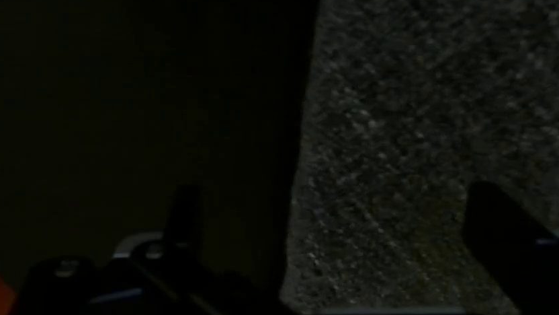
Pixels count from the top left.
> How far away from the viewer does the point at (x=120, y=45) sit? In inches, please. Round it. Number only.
8
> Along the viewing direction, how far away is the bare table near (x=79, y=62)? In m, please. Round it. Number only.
0.20
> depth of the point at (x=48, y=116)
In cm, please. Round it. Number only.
21
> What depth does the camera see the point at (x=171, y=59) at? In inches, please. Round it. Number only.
8
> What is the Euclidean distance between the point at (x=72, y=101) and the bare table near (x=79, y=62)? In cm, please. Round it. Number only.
2
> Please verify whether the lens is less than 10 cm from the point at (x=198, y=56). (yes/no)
No.
